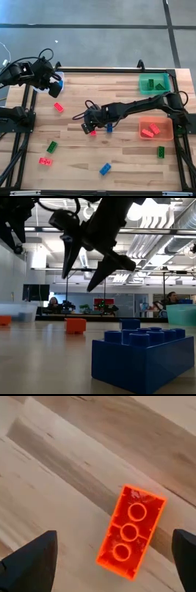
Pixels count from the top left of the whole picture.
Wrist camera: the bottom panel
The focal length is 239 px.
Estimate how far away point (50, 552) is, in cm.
9.2
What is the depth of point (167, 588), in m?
0.188
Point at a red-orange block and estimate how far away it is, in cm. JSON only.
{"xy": [131, 533], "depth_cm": 17.4}
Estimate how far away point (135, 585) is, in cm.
19.6
